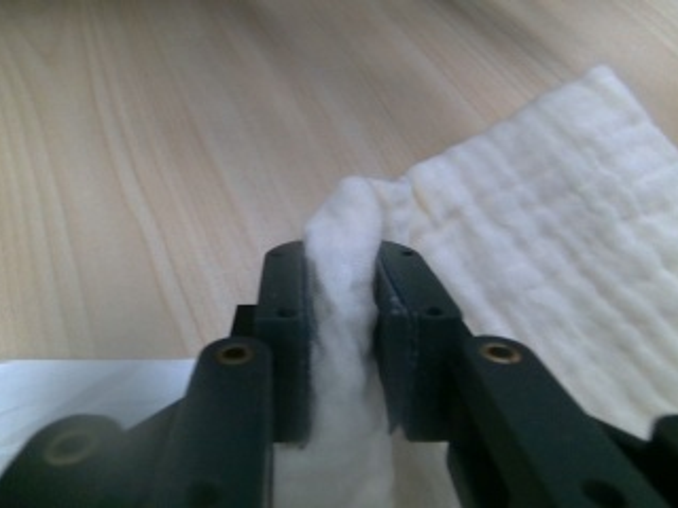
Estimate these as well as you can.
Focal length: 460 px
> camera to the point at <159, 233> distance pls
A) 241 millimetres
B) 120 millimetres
B) 120 millimetres
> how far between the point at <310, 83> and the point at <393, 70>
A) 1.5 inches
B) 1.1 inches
B) 1.1 inches
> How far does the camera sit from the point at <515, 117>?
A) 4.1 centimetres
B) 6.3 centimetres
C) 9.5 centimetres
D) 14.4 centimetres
D) 14.4 centimetres
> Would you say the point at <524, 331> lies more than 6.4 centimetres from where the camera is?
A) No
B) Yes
B) Yes
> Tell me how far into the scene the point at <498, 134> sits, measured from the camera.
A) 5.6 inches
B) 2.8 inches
A) 5.6 inches
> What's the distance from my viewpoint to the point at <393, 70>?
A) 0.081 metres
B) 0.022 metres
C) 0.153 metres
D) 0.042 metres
C) 0.153 metres
